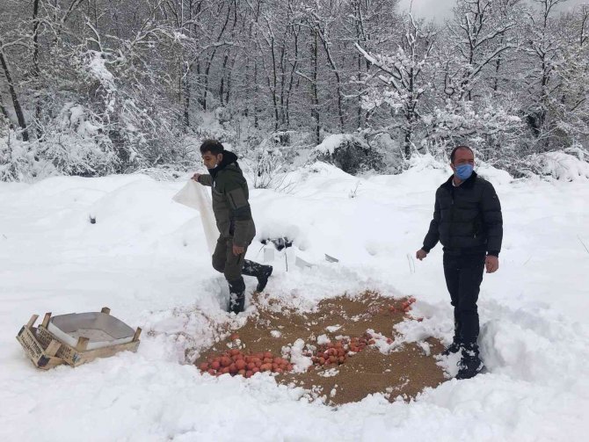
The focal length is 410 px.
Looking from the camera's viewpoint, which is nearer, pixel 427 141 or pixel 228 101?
pixel 427 141

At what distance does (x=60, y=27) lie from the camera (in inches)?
516

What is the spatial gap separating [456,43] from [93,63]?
530 inches

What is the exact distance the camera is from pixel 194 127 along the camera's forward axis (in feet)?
67.7

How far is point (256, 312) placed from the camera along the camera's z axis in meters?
4.37

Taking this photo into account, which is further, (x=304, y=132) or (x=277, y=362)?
(x=304, y=132)

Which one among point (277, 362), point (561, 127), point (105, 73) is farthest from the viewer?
point (561, 127)

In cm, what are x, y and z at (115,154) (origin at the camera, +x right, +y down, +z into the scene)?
(-566, -211, 1305)

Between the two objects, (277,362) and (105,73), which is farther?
(105,73)

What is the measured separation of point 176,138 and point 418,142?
30.5 ft

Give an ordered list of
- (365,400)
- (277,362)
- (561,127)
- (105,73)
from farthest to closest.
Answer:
(561,127) > (105,73) > (277,362) > (365,400)

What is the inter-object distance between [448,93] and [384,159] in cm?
382

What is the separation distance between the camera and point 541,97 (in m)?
16.9

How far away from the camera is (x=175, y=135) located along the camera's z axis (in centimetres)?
1570

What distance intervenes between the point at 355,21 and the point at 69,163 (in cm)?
1453

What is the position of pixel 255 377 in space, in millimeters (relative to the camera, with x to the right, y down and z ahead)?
(-304, 1216, 3205)

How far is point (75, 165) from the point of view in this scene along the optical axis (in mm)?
12062

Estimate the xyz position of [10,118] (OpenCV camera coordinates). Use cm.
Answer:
(-931, -337, 1350)

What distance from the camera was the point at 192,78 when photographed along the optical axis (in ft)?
72.6

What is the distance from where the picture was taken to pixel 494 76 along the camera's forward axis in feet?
59.3

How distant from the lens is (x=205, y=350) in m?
3.76

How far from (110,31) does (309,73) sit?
9.41 metres

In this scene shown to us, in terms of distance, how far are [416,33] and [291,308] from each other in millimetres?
13895
